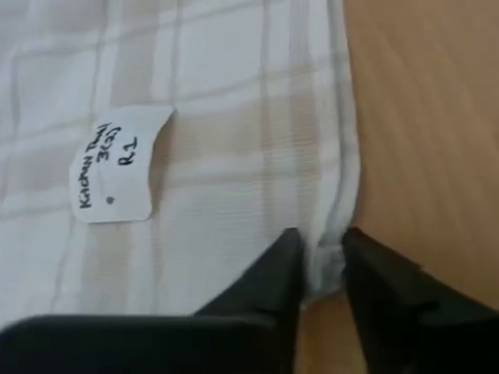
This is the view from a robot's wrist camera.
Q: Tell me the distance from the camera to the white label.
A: 122 millimetres
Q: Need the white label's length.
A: 46 millimetres
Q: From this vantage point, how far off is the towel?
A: 128 millimetres
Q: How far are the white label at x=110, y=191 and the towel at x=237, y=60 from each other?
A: 68 millimetres
